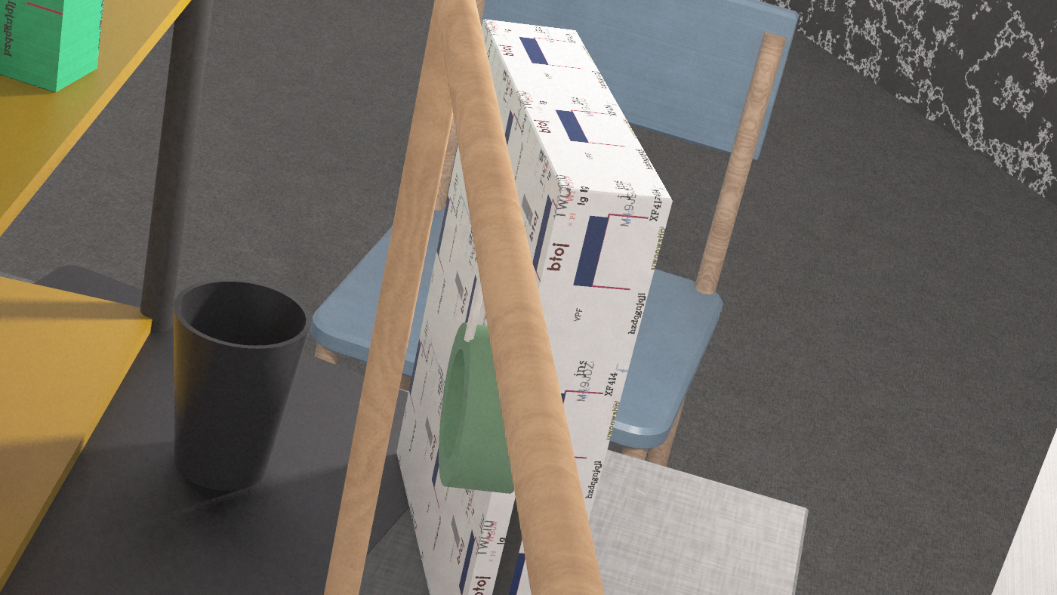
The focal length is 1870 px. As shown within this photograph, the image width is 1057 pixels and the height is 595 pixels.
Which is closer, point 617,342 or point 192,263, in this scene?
point 617,342

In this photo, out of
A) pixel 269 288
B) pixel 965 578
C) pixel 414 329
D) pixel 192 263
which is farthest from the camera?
pixel 192 263

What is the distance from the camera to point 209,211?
133.33 inches

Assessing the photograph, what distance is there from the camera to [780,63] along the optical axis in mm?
2308

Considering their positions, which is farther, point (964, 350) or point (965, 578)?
point (964, 350)

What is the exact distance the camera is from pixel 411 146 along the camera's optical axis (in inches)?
26.42

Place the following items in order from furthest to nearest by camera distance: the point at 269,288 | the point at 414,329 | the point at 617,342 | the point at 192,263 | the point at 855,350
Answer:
the point at 855,350, the point at 192,263, the point at 414,329, the point at 269,288, the point at 617,342

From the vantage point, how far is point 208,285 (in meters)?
1.015

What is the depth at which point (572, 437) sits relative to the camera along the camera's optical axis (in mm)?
860

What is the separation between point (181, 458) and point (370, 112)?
9.693 ft

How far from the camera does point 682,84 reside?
2353 millimetres

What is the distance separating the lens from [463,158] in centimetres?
53.1

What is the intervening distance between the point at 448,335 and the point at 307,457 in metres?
0.138

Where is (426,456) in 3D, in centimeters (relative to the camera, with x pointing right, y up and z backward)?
(-5.5, -8.5, -100.5)

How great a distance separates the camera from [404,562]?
0.994 metres

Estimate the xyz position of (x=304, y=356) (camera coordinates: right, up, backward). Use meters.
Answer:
(-0.138, -0.037, -1.158)

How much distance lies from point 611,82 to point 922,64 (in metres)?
2.386

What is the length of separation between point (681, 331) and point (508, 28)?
141.5cm

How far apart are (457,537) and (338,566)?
17.3cm

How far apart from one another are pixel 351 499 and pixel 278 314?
30.2 centimetres

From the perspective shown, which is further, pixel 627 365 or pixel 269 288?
pixel 269 288

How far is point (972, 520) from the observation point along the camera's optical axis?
117.21 inches

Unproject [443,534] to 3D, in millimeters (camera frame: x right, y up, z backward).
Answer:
(-43, -121, -954)
